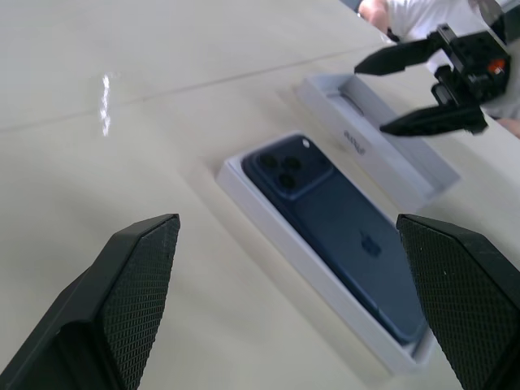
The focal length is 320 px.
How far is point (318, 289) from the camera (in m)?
0.21
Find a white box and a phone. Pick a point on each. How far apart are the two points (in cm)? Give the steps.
White box: pixel (416, 184), depth ≈ 33.1 cm
Phone: pixel (353, 237), depth ≈ 21.9 cm
Difference across the image ≈ 10.7 cm
Depth difference = 33.1 - 21.9 = 11.2 cm
Distance = √(difference across the image² + depth difference²) = √(10.7² + 11.2²) = 15.5 cm
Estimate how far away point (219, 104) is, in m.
0.28
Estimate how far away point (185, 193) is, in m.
0.21
